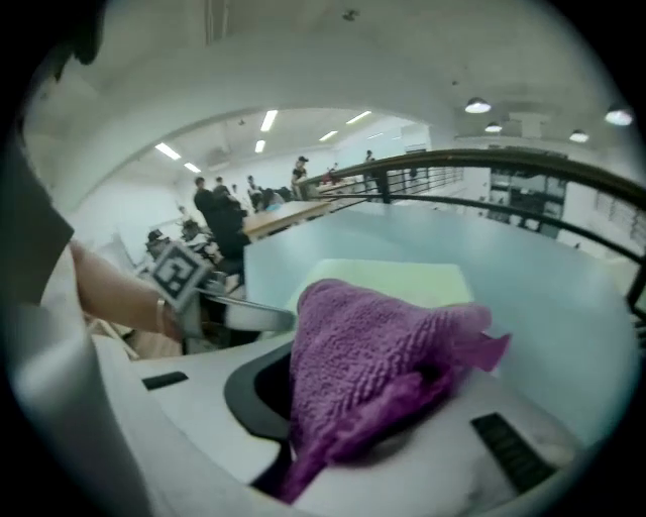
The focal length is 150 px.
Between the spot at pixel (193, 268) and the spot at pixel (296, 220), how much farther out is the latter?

1178mm

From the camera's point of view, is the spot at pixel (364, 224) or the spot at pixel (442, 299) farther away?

The spot at pixel (364, 224)

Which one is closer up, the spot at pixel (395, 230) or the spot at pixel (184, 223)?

The spot at pixel (395, 230)

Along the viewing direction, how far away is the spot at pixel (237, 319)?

153mm

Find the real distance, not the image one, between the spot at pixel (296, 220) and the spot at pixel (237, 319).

1249mm

